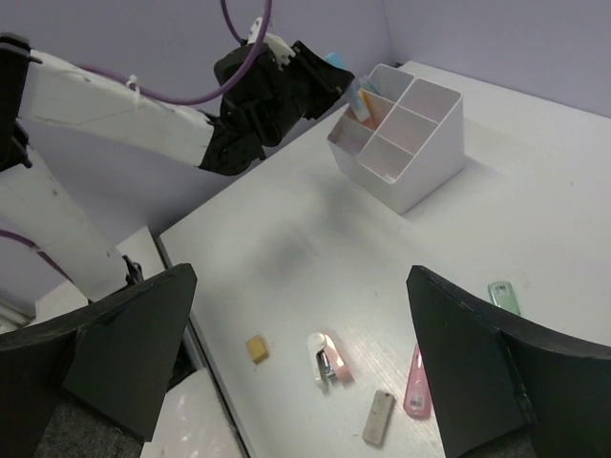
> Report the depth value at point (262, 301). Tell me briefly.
The distance from the camera to point (262, 301) is 57.6 cm.
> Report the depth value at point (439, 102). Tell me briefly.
The distance from the camera to point (439, 102) is 55.4 cm.
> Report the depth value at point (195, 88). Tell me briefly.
The distance from the camera to point (195, 88) is 71.7 cm.
